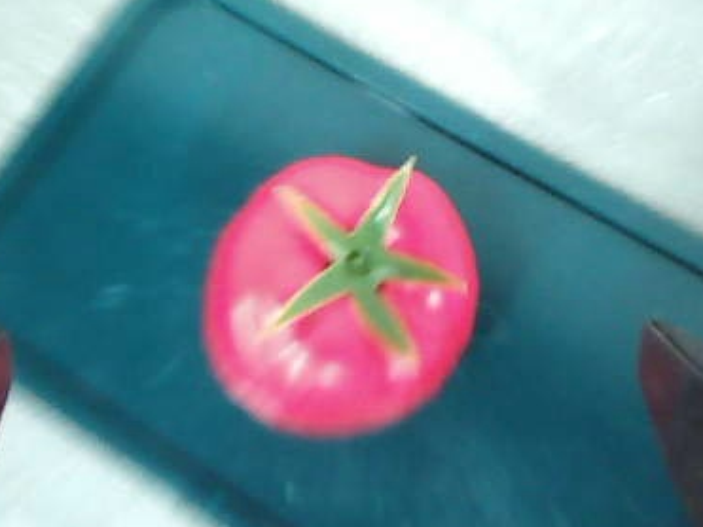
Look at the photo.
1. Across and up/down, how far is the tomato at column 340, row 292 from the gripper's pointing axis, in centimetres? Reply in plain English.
To line the gripper up with the tomato at column 340, row 292 in its own frame, it should move 0.3 cm right and 4.4 cm down.
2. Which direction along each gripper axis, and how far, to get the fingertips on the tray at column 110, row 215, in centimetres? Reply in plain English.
Measured from the fingertips in the end effector's frame, the tray at column 110, row 215 lies 7.5 cm left, 5.9 cm down and 16.7 cm forward.
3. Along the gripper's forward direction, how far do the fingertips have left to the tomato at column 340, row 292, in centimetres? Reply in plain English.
8.9 cm more.
